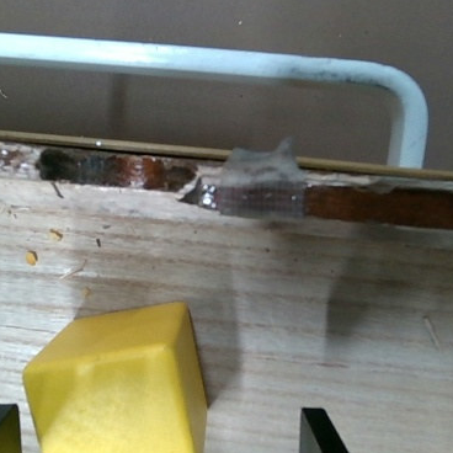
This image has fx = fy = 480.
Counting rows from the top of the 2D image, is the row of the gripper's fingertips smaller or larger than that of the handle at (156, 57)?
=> Larger.
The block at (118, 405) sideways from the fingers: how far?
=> 13 mm to the left.
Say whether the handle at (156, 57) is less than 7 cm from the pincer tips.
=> No.
